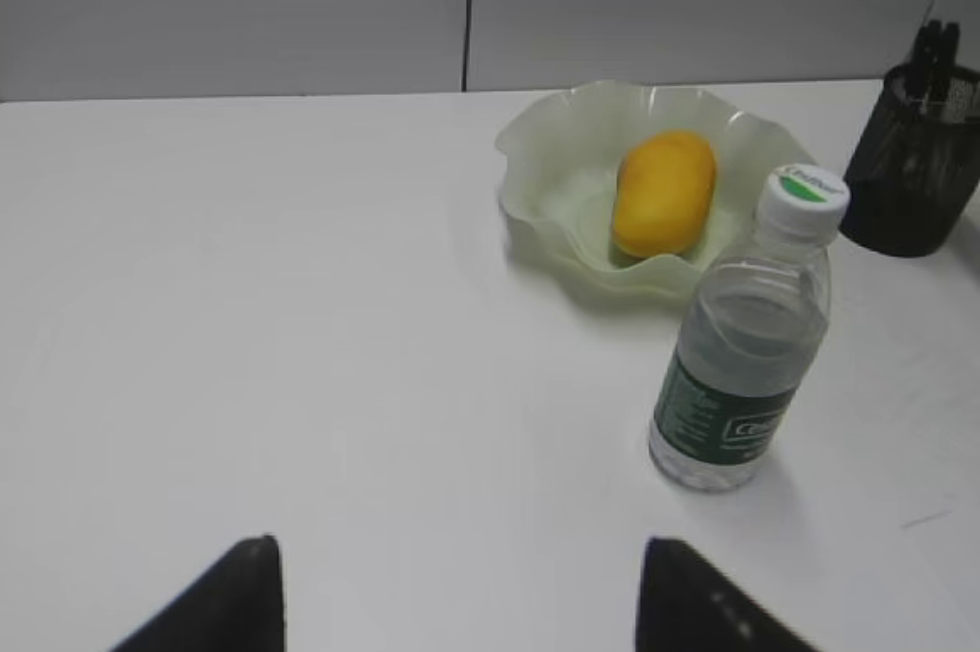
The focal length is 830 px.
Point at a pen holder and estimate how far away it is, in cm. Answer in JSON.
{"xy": [913, 142], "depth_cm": 51.9}
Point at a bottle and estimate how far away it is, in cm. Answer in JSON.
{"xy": [744, 355], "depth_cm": 35.8}
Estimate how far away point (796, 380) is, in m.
0.38
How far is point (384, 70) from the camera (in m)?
0.69
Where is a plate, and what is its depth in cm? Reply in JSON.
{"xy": [549, 152], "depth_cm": 59.1}
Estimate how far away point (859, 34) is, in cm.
71.1
